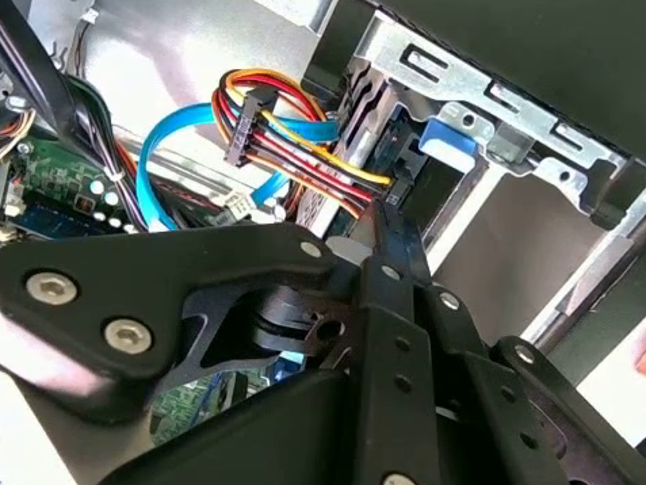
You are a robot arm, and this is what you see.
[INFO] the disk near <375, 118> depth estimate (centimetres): 17.9
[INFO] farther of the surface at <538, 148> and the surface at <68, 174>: surface at <68, 174>
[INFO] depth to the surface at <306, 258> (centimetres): 11.3
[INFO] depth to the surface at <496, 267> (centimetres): 25.8
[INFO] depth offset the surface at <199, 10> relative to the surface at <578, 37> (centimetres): 16.0
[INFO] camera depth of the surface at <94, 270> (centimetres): 7.9
